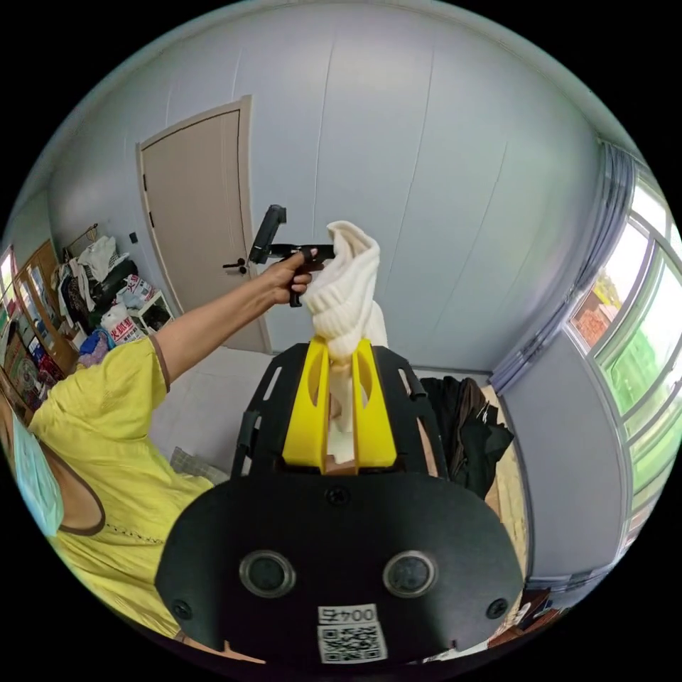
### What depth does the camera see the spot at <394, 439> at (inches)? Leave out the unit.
2.6

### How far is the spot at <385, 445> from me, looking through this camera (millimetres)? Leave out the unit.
63

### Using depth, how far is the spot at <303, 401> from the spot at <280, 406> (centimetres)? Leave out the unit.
1.0

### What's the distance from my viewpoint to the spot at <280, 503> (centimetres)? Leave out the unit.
4.2

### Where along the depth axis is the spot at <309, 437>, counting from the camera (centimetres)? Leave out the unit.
6.7

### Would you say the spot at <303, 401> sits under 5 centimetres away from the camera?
No.

